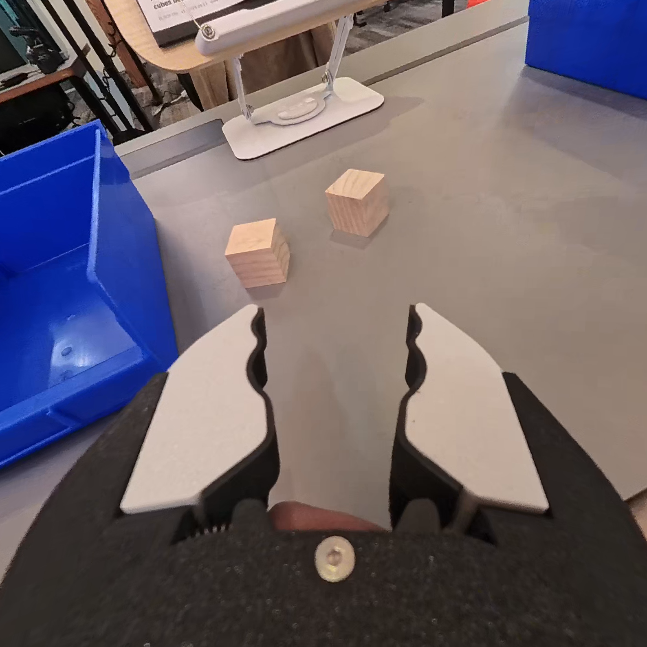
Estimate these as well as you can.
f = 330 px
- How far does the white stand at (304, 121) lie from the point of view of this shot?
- 48 centimeters
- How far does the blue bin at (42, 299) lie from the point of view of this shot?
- 36 centimeters
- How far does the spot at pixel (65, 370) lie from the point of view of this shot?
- 28 centimeters
